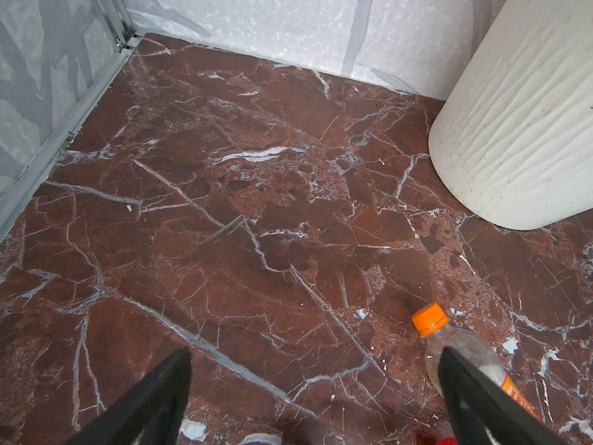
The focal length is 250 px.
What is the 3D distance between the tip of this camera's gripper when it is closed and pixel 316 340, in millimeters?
170

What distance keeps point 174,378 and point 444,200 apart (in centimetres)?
36.1

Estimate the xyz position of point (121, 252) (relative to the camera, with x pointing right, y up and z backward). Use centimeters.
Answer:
(-18.1, -2.9, -27.4)

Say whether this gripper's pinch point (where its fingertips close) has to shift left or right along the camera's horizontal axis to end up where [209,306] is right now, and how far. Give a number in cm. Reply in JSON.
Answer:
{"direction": "left", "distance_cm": 9.2}

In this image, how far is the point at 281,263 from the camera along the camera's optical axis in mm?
282

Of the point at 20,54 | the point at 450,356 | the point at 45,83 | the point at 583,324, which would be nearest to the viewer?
the point at 450,356

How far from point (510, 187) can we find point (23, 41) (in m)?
0.611

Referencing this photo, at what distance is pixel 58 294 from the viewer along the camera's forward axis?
25.3 cm

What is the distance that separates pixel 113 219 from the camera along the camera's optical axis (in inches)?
11.32

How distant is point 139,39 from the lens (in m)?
0.436

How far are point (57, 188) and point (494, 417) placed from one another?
402mm

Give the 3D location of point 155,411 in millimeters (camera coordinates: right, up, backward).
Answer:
(-42, -53, -79)

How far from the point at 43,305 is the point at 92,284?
4.0cm

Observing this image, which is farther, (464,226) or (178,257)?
(464,226)

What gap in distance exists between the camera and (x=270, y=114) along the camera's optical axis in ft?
1.221

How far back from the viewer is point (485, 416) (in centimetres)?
6.6

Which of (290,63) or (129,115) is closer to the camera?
(129,115)

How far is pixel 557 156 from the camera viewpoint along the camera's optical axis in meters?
0.220

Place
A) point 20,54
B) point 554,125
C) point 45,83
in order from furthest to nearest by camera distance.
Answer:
1. point 45,83
2. point 20,54
3. point 554,125

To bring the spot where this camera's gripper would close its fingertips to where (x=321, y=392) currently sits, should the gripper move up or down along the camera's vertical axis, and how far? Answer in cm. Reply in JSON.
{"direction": "down", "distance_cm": 9.8}

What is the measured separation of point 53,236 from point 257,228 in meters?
0.205

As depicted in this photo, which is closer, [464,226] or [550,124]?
[550,124]

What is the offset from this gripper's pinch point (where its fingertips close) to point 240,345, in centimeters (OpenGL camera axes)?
(-5.9, -6.0, -15.1)

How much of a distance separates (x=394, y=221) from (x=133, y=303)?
30.1cm

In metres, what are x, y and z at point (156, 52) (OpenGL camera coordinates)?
(-0.215, 0.246, -0.402)

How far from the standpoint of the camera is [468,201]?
324mm

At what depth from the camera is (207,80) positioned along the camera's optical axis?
38.8 cm
